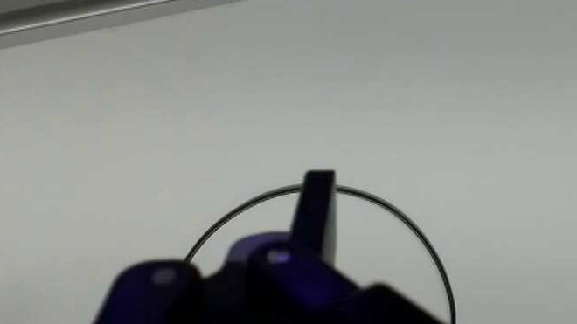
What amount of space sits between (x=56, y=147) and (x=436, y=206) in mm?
283

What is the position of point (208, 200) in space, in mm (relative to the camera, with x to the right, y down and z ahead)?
(-58, 28, 501)

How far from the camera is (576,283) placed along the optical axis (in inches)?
19.43

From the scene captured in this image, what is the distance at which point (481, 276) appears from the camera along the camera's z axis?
49.7 centimetres

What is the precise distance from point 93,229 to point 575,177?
1.207 feet

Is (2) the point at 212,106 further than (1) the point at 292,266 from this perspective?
Yes

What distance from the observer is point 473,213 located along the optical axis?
1.587 ft

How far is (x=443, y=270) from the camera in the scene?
497 millimetres

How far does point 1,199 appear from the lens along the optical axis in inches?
20.36

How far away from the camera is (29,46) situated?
1.593 ft

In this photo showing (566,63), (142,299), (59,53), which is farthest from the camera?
(59,53)

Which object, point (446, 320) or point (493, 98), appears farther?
point (446, 320)

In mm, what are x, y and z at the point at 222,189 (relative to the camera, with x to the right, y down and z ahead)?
(-48, 20, 498)

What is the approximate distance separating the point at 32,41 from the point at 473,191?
336mm

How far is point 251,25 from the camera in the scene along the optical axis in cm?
46.3

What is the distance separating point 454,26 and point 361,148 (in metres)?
0.113

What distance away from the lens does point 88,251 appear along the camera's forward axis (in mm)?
521

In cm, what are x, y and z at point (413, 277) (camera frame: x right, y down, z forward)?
(9.9, 9.1, 50.1)

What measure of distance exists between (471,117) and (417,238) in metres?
0.104

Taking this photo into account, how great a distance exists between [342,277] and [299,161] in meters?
0.375

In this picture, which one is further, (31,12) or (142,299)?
(31,12)

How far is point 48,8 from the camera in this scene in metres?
0.479

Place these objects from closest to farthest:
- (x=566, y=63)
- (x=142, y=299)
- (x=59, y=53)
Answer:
(x=142, y=299) < (x=566, y=63) < (x=59, y=53)
